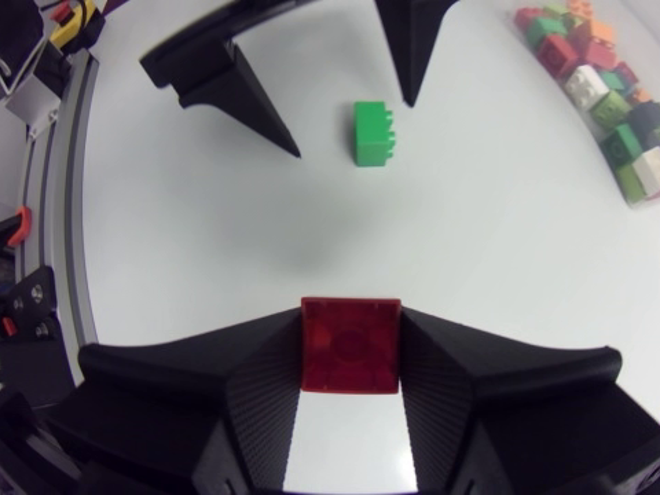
Need depth of point (623, 263) from the camera. A rough figure will do. Use a full sentence.
The distance between the camera and point (623, 263) comes out to 7 inches.

Depth estimate for point (378, 158), please. A rough figure will do. Tell me briefly.
Point (378, 158) lies at roughly 8 inches from the camera.

Depth of point (393, 109) from the viewer? A rough figure will do. Tell me briefly.
Point (393, 109) sits 8 inches from the camera.

depth from camera for point (143, 182)
A rough figure will do. Tell me briefly.
In camera coordinates, point (143, 182) has a depth of 9 inches.

What's the depth to point (297, 451)? A rough figure will do. Tell me briefly.
The camera sees point (297, 451) at a depth of 7 inches.

Can you tell how far point (512, 245) is from the camera? A rough figure will do. Tell me briefly.
Measured from the camera, point (512, 245) is 7 inches away.

How much distance lies between point (209, 459) and point (512, 245), point to point? A rough figure will do. Use a full sentence.
In the real scene, point (209, 459) and point (512, 245) are separated by 8 inches, point to point.

